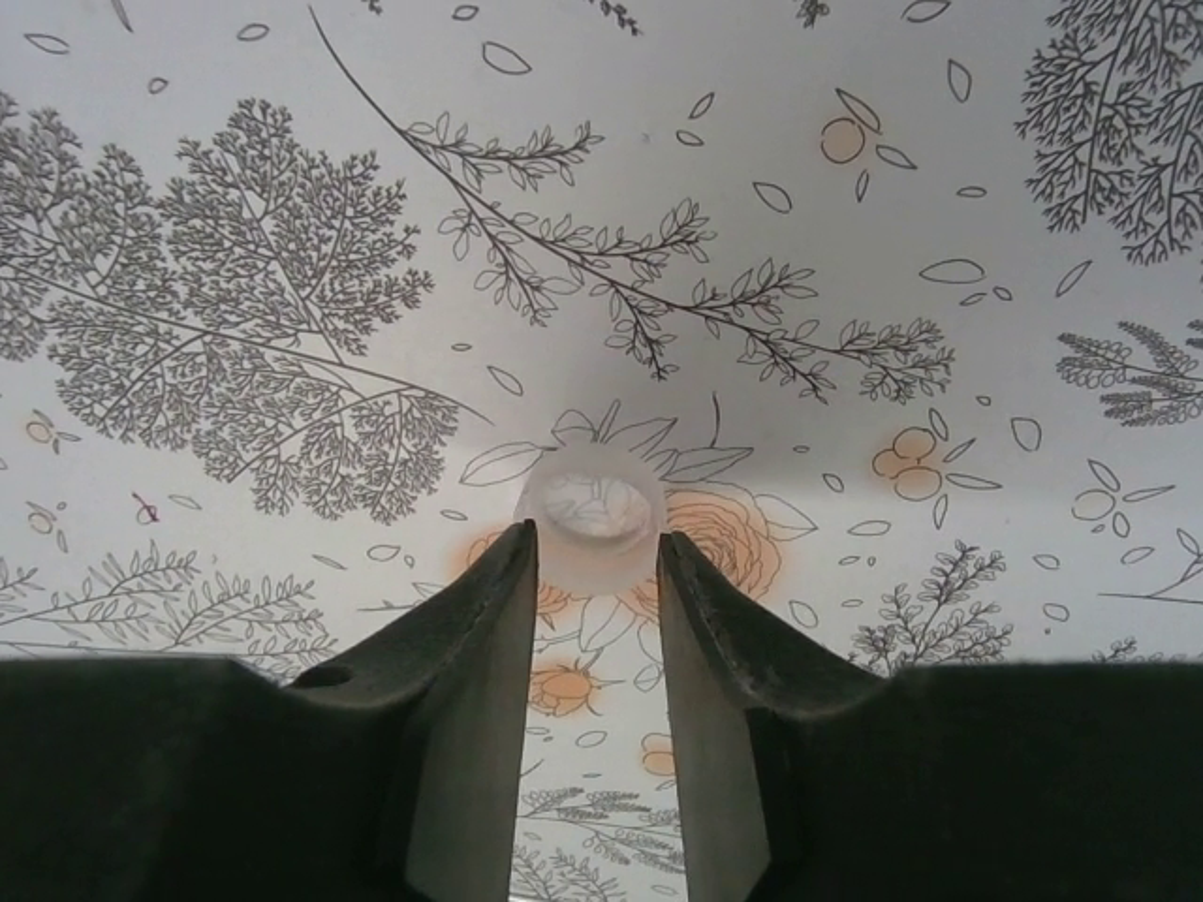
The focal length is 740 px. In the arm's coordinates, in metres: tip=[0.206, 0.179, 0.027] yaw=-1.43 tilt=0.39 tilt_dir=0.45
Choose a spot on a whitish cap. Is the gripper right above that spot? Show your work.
Whitish cap: pixel (589, 504)
Going straight down, the gripper lands at: (606, 500)
Error right in the image ≈ -0.004 m
Error up in the image ≈ 0.000 m
Image right, in the arm's axes = (cos(yaw), sin(yaw)) = (cos(-1.43), sin(-1.43)) = (0.140, -0.990)
Image up, in the arm's axes = (-sin(yaw), cos(yaw)) = (0.990, 0.140)
Move = error right × image right + error up × image up = -0.004 × (0.140, -0.990) + 0.000 × (0.990, 0.140) = (-0.001, 0.004) m
New position = tip + move = (0.206, 0.179) + (-0.001, 0.004) = (0.205, 0.183) m
Distance to move = √((-0.001)² + 0.004²) = 0.004 m
Lined up (within 0.02 m)? 0.004 < 0.02, so yes
